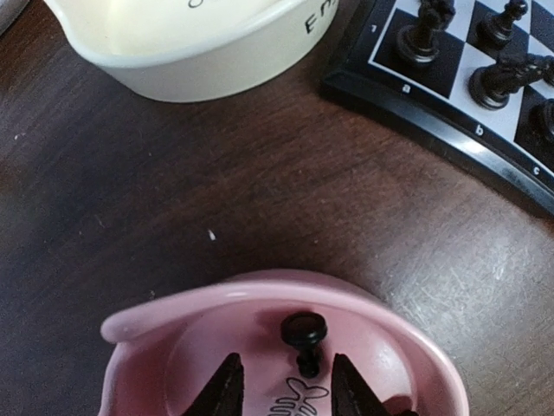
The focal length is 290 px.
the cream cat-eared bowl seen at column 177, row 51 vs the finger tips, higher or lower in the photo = Higher.
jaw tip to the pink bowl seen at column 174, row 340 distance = 5 centimeters.
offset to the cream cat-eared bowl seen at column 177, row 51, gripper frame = Left 3 centimeters, up 10 centimeters and forward 3 centimeters.
